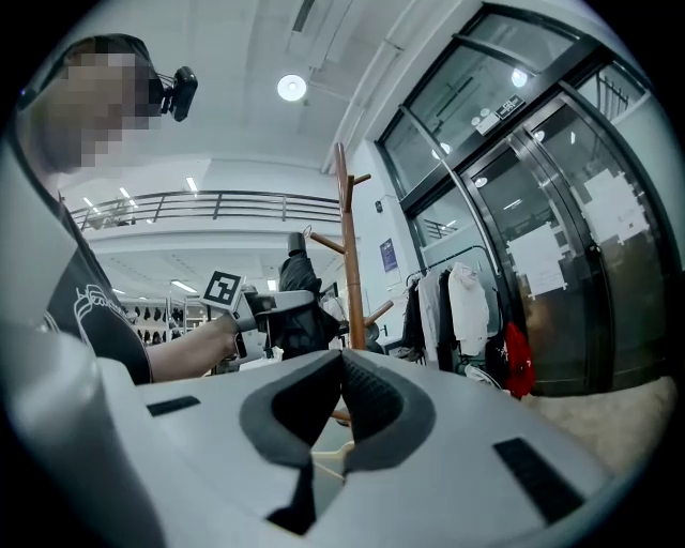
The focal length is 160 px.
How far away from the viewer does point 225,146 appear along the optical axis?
244.4 centimetres

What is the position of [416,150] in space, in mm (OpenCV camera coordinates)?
(1140, -1891, 2038)

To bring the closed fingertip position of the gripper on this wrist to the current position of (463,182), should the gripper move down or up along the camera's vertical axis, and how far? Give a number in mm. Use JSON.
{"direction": "up", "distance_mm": 1039}

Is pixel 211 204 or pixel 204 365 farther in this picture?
pixel 211 204

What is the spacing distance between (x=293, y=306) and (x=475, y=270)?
1758mm

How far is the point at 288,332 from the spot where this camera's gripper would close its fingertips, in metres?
0.19

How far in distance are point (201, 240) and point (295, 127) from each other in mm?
2855

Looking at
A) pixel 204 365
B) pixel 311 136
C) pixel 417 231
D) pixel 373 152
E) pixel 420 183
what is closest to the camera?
pixel 204 365

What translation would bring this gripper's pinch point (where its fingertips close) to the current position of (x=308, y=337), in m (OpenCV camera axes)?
(-0.052, 0.058, 0.153)

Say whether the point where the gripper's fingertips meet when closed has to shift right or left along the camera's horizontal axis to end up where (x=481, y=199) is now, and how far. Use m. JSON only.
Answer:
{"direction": "right", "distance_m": 1.409}

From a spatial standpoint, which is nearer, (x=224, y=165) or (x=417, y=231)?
(x=417, y=231)

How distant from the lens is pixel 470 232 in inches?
57.76

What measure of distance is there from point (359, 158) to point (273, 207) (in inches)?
75.56

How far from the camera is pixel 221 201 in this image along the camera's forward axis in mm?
2346

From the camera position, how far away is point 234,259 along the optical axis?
9.663 feet

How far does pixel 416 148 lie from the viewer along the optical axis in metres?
2.03

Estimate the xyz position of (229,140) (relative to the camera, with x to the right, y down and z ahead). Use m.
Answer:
(-2.368, -2.737, 2.392)

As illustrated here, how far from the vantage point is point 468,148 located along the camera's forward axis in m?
1.22

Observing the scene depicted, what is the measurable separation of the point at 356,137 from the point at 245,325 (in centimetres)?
373.2

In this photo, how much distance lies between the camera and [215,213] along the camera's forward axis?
2242 millimetres

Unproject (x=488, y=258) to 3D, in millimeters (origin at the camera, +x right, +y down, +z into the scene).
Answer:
(1264, -118, 1129)

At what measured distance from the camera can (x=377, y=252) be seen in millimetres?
2439

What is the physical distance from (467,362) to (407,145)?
3486 millimetres

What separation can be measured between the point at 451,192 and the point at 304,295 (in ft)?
7.26

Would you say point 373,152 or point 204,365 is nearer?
point 204,365

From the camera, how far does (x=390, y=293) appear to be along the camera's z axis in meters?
2.19

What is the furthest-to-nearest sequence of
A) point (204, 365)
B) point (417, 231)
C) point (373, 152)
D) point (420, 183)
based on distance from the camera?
point (373, 152) > point (417, 231) > point (420, 183) > point (204, 365)
